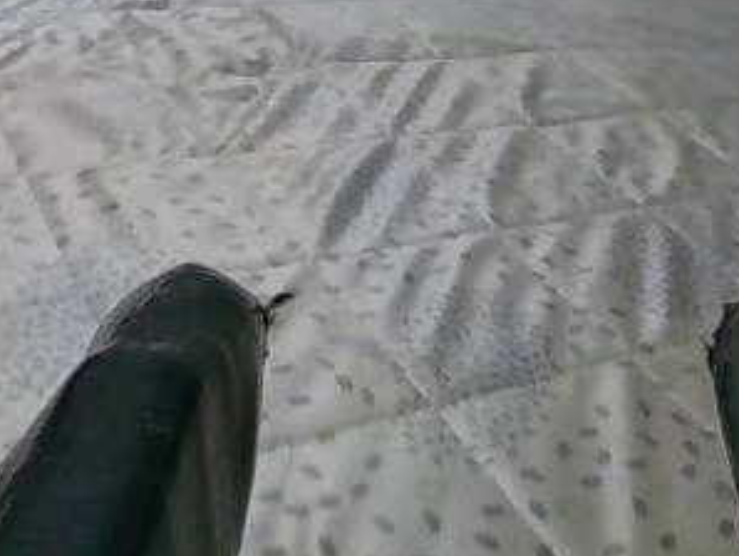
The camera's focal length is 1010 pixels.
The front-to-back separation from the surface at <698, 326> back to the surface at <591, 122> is 16 centimeters.
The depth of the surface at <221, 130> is 52 centimeters.
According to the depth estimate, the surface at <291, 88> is 58 centimeters from the camera.
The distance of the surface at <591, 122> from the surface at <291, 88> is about 18 centimeters.
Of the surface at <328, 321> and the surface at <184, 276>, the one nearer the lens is the surface at <184, 276>.
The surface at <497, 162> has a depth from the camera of 54 centimeters.
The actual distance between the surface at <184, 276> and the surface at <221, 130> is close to 44 centimeters.
